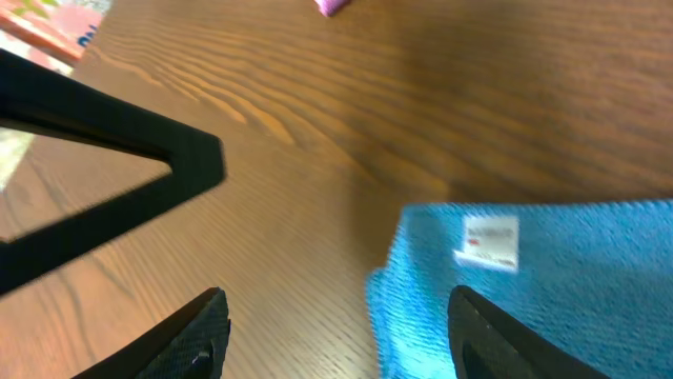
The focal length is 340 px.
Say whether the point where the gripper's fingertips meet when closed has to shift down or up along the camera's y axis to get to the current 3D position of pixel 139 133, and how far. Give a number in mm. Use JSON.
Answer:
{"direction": "up", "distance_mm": 49}

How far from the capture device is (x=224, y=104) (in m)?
0.32

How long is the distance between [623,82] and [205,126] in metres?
0.30

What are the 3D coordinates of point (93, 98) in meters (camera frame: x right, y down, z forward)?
(-0.057, -0.021, 0.080)

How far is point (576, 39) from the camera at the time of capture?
0.588 feet

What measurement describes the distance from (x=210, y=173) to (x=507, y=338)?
3.30 inches

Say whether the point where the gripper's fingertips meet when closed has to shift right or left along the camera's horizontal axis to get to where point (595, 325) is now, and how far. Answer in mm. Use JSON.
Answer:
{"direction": "right", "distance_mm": 99}

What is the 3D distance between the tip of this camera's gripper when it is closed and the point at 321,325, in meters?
0.12

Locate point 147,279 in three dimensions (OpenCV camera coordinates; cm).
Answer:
(-16.1, 7.9, 29.4)

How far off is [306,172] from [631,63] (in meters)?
0.19

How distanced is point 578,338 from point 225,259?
216 mm

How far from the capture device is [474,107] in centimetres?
19.5

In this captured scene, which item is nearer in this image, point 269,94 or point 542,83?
point 542,83

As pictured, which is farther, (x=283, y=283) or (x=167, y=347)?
(x=283, y=283)

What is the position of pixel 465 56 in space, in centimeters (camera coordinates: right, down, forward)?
(8.1, -8.1, 20.8)

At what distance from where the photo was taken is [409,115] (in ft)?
0.70

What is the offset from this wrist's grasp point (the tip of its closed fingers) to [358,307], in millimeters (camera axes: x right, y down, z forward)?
(14, 33, 99)

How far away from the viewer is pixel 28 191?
0.49 metres

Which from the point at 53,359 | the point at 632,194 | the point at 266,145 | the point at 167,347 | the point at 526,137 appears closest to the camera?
the point at 167,347

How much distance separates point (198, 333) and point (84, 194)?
413 mm

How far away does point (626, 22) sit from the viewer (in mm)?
170

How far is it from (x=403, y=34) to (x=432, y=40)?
0.02 metres

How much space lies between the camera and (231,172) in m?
0.28

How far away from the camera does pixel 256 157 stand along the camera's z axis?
273 mm

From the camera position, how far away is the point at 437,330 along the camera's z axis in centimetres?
13.9

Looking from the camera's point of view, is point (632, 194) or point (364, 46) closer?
point (632, 194)

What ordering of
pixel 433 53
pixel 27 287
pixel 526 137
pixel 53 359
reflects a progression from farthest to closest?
pixel 27 287
pixel 53 359
pixel 433 53
pixel 526 137
